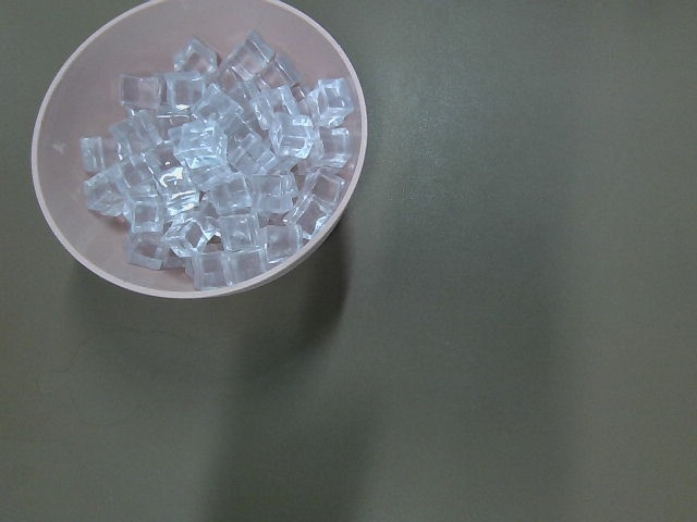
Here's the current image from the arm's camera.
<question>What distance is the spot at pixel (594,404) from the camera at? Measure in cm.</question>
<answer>34.3 cm</answer>
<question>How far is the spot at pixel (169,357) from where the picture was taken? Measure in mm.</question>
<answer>362 mm</answer>
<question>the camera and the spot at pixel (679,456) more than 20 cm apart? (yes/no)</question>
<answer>yes</answer>
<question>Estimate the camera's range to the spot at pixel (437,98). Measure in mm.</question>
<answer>403 mm</answer>
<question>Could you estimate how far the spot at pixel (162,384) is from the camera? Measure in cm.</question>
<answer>35.8 cm</answer>
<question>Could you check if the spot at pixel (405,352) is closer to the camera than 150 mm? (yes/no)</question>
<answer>no</answer>
